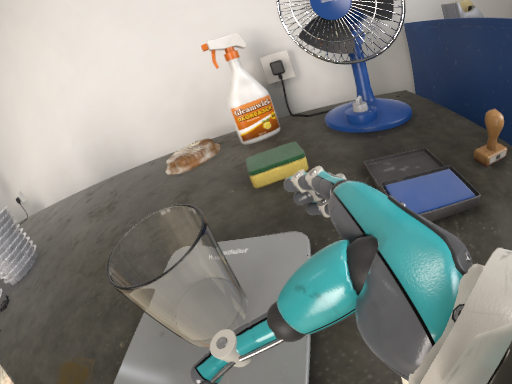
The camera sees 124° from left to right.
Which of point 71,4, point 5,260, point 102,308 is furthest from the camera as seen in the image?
point 71,4

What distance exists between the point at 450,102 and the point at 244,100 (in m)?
0.52

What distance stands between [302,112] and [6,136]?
5.496ft

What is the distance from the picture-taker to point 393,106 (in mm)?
429

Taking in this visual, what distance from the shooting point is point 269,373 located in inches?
5.08

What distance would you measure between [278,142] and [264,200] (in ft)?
0.72

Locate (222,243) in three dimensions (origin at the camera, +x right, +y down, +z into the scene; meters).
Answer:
(-0.038, 0.059, 0.266)

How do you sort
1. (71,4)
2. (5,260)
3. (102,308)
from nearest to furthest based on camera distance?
1. (102,308)
2. (5,260)
3. (71,4)

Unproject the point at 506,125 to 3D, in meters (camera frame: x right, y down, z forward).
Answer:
(0.465, -0.123, 0.249)

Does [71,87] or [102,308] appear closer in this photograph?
[102,308]

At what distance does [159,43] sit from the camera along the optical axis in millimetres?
612

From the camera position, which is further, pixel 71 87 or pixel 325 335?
pixel 71 87

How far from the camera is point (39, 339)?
0.21 metres

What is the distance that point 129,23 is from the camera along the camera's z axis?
56.8 cm

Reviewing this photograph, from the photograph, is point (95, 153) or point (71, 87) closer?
point (71, 87)

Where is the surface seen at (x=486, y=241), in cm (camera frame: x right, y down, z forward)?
(22.4, 4.8, 14.9)

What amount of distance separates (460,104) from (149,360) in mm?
713

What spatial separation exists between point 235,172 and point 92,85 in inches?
28.69

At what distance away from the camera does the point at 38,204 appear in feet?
3.64

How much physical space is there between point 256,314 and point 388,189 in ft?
0.66

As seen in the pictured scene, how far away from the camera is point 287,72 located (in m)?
0.61

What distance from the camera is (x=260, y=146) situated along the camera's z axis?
53.8cm

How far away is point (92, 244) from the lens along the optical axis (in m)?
0.42
